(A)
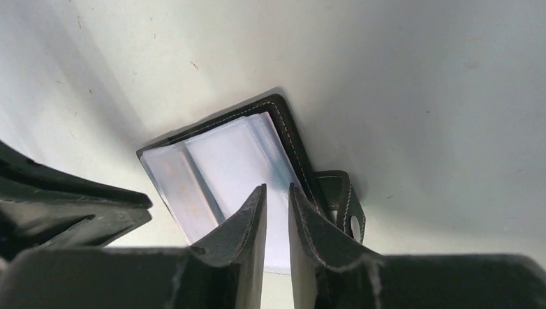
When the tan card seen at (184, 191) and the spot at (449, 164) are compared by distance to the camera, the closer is the spot at (449, 164).
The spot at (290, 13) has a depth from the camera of 0.12 m.
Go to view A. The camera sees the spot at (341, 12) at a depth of 0.11 m.
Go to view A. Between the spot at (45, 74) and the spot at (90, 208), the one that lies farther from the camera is the spot at (45, 74).
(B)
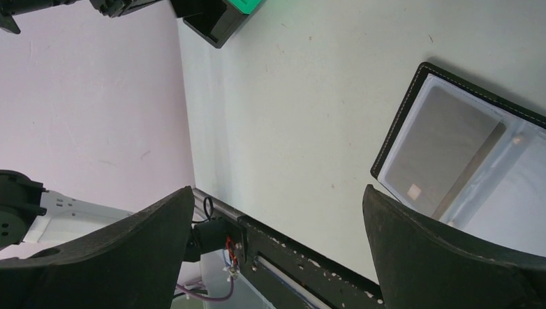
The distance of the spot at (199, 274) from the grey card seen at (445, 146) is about 0.92 m.
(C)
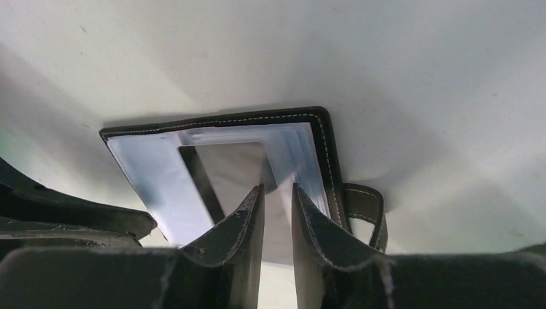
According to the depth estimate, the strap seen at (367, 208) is 0.14 m from the camera.
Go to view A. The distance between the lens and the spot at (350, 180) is 0.13 m.
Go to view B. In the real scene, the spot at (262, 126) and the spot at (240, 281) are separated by 0.36 m, point to point.
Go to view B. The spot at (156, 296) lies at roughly 0.10 m from the camera.
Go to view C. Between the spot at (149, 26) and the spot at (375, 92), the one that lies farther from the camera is the spot at (149, 26).
